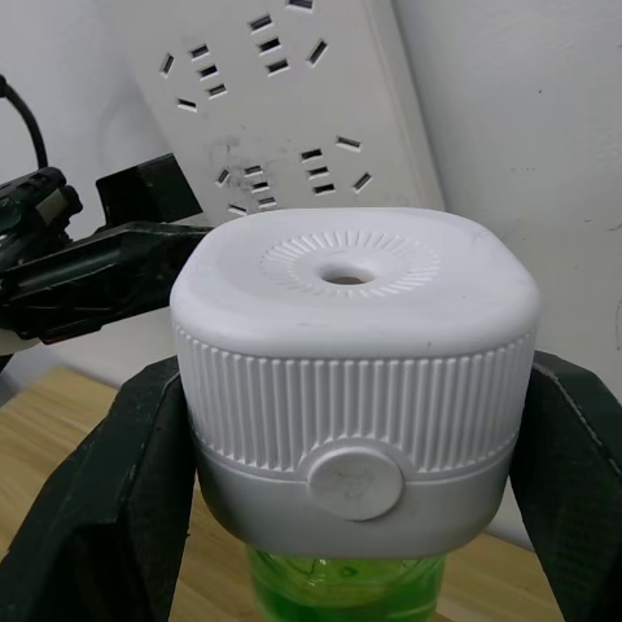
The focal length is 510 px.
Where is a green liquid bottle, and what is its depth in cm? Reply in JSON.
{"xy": [345, 578], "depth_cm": 8.5}
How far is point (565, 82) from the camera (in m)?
0.16
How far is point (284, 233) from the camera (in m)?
0.10
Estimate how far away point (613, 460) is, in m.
0.06
